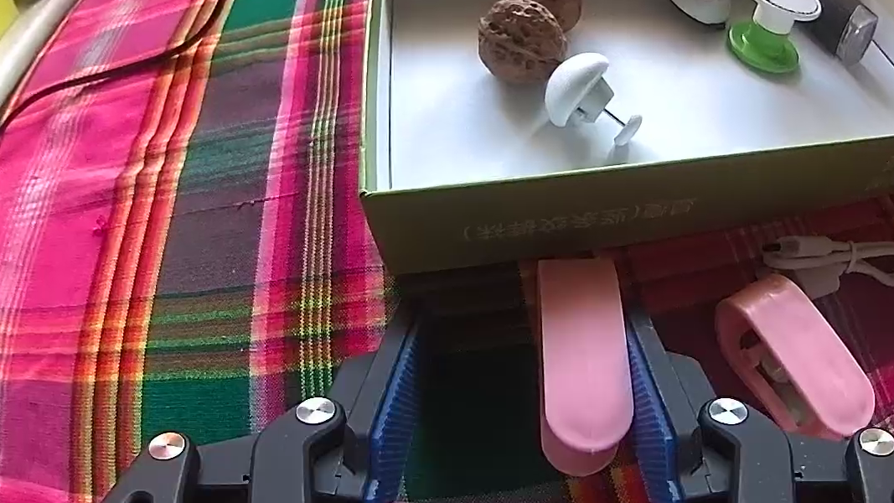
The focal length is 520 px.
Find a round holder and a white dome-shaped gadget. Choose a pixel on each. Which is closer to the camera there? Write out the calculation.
Round holder: pixel (759, 40), depth: about 18.8 cm
White dome-shaped gadget: pixel (577, 93), depth: about 14.8 cm
Depths: 14.8 < 18.8
Closer: white dome-shaped gadget
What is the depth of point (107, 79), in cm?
18.7
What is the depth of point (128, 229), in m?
0.139
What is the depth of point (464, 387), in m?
0.117
